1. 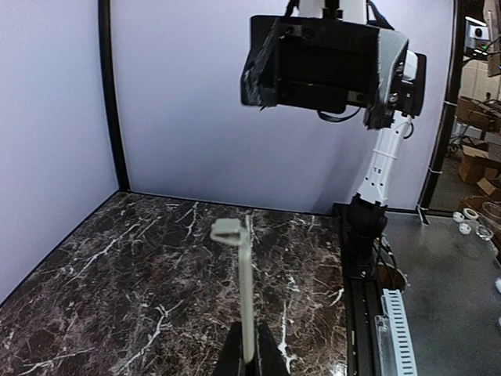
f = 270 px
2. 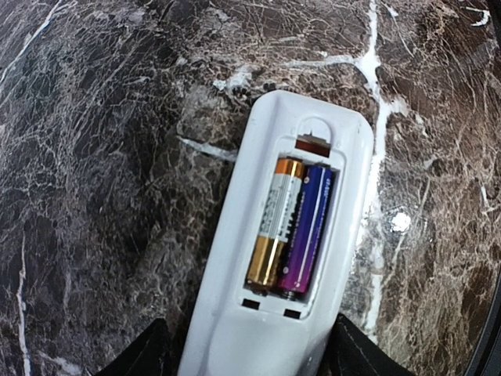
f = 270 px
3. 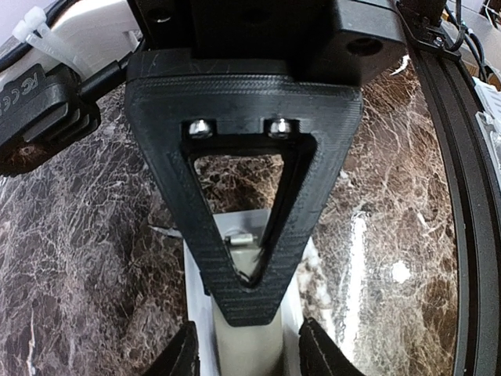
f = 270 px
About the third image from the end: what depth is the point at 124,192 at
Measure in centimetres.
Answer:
85.1 cm.
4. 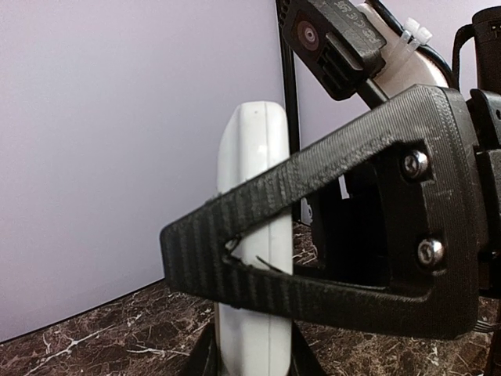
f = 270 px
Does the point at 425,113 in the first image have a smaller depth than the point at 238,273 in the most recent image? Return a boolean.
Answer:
False
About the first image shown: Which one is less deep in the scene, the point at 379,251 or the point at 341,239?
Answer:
The point at 379,251.
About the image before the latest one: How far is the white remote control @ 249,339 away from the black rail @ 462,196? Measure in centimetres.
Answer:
16.5 cm.
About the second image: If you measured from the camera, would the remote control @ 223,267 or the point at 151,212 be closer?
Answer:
The remote control @ 223,267.
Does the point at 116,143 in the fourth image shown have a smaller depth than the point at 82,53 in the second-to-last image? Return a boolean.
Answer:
False
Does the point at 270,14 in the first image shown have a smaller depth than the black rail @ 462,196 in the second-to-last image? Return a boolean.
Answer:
False
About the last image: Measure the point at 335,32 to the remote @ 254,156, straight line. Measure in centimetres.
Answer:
7.7 cm.
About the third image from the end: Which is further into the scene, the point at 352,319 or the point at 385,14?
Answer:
The point at 385,14.
